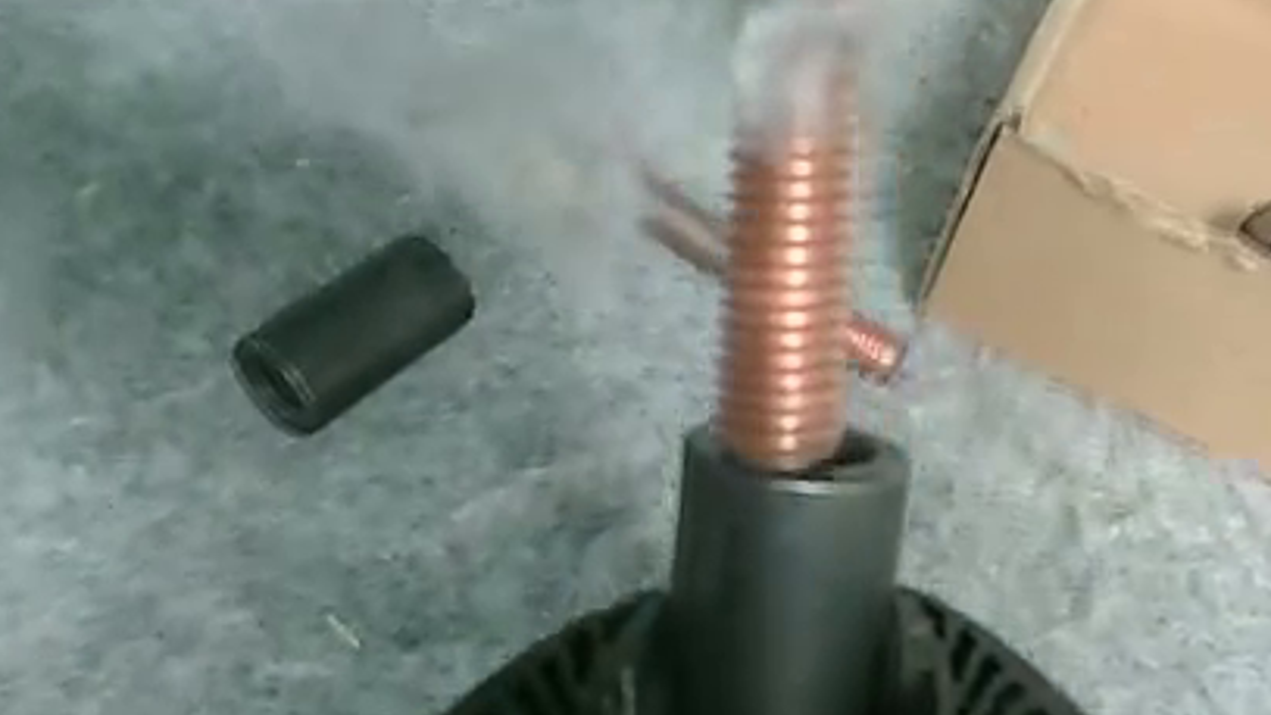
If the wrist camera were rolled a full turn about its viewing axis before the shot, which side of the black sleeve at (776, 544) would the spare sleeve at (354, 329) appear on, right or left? left
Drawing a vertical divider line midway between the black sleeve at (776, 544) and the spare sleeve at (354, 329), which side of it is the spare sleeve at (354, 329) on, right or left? left
